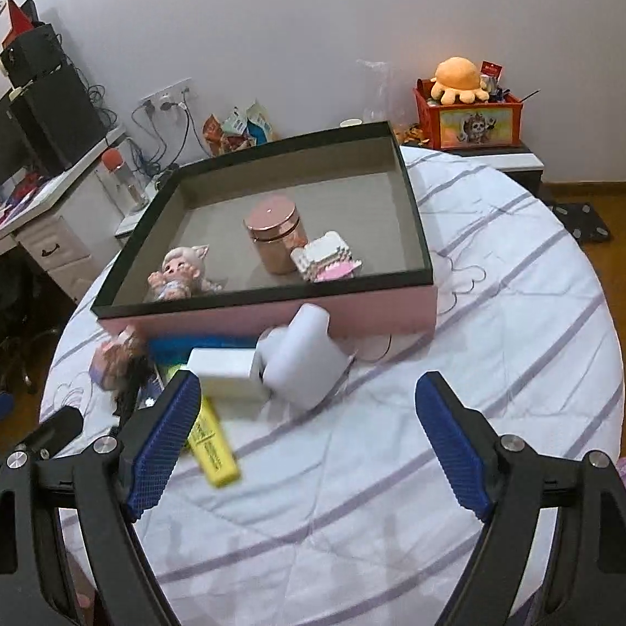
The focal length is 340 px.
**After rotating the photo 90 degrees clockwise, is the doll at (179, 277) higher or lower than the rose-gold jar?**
Higher.

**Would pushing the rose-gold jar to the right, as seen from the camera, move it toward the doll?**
No.

